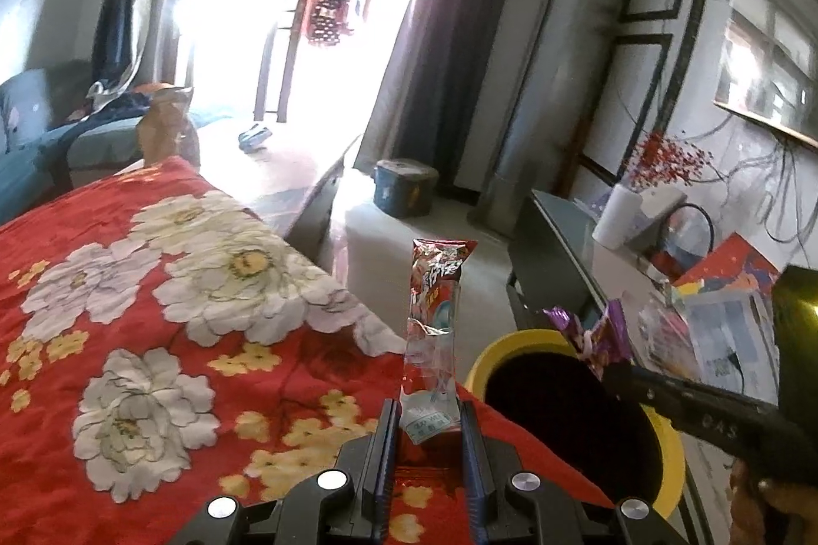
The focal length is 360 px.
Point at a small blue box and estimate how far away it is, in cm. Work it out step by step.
Pixel: (405, 193)
Opposite edges: (374, 181), (433, 196)
Span in the image = √((433 - 374)² + (196 - 181)²) = 61 px
Actual span ≈ 31.5 cm
Distance = focal length · actual span / span in the image = 360 · 31.5 / 61 = 185.9 cm
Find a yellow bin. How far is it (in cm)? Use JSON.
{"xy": [670, 469], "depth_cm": 31.2}
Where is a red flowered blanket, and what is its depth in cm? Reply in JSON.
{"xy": [138, 313], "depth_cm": 21.2}
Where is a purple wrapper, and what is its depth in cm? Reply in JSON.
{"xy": [599, 337], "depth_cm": 21.3}
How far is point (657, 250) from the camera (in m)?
0.974
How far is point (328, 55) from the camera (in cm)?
215.6
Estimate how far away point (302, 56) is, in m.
1.946
